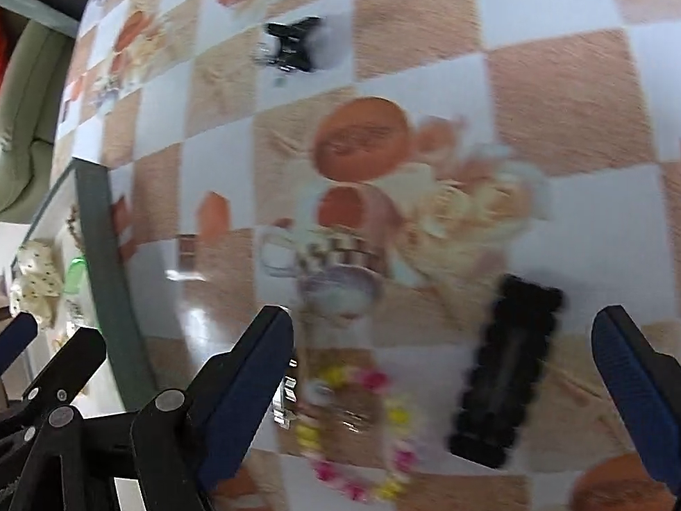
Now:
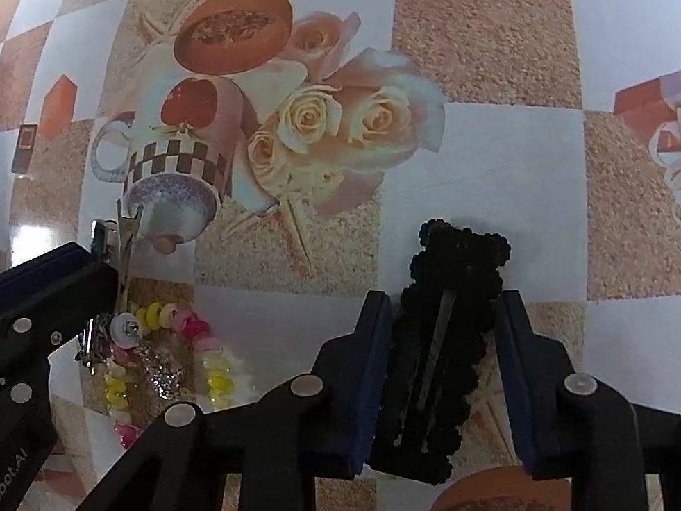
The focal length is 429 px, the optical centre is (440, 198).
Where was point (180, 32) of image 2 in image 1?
[313, 147]
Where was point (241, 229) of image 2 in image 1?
[402, 302]
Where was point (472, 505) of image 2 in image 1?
[601, 487]
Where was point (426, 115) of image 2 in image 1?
[534, 192]
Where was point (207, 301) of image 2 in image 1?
[383, 359]
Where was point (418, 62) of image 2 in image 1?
[520, 148]
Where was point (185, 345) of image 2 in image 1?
[368, 393]
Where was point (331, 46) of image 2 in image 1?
[447, 146]
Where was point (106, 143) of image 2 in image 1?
[270, 246]
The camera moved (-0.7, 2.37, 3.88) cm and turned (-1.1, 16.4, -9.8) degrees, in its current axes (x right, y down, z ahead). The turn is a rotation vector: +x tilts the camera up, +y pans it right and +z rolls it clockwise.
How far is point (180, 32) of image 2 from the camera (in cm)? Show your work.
In image 1: (313, 147)
Lens distortion: too large to triangulate
Estimated depth ≈ 14.4 cm
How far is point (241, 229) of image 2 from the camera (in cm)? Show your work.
In image 1: (402, 302)
Lens distortion: too large to triangulate
Estimated depth ≈ 13.2 cm
